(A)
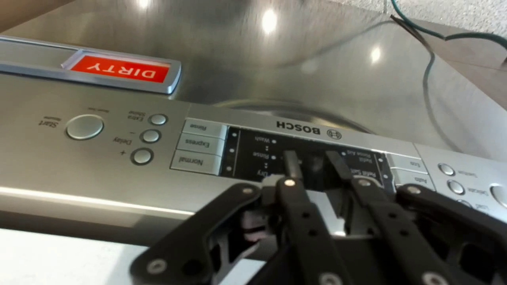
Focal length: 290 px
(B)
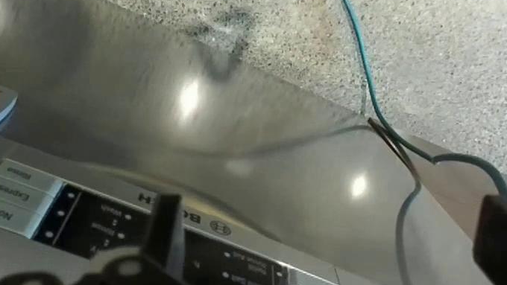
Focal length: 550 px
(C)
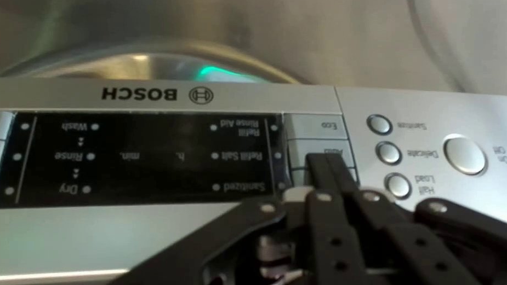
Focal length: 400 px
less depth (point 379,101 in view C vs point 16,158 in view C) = Point 16,158 in view C.
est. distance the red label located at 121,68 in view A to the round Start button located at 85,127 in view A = 8.2 cm.
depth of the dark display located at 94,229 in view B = 24.0 cm.
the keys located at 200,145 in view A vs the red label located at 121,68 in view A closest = The keys.
